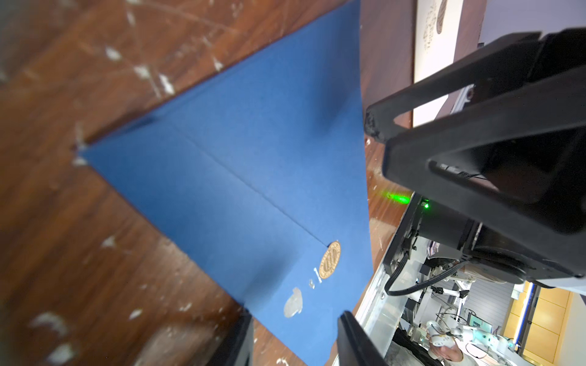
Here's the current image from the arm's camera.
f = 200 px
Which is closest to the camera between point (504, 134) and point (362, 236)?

Point (504, 134).

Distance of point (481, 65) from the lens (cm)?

9.7 cm.

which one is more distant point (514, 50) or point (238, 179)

Point (514, 50).

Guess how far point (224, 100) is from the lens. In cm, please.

6.0 cm.

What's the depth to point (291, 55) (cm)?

7.2 cm.

